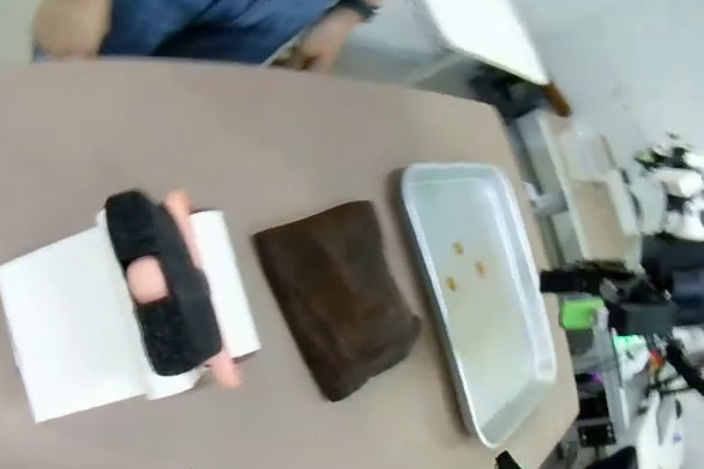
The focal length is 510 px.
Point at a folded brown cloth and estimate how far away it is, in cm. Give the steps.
Pixel: (340, 294)
Opposite edges: (309, 216), (374, 377)
Span in the image = sqrt((374 - 309)^2 + (377 - 216)^2) = 174 px
True span: about 16.5 cm
Depth = focal length * true span / span in the image = 510 * 16.5 / 174 = 48.4 cm
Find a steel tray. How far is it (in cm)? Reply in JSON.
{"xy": [508, 336], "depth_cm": 71.8}
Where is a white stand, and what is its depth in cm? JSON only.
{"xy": [67, 327], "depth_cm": 28.3}
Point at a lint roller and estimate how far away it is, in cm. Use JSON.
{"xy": [199, 286], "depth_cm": 23.7}
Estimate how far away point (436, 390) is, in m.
0.572
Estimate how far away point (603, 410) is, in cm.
182.2
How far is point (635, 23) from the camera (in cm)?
264.1
